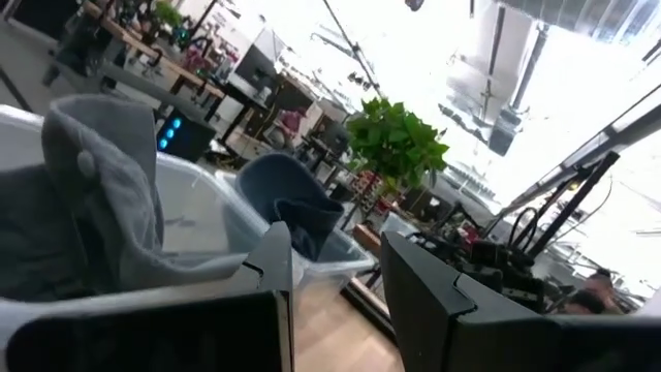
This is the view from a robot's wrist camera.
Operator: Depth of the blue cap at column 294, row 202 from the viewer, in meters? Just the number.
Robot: 0.50
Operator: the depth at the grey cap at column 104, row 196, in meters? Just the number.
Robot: 0.21
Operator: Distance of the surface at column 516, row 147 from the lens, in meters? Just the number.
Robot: 4.36
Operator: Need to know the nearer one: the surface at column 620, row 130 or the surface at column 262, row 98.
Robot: surface at column 620, row 130
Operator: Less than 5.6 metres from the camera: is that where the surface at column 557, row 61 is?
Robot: Yes
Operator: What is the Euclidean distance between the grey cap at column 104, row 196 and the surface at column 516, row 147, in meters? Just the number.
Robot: 4.90
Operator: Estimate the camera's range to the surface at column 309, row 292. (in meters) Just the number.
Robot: 0.46
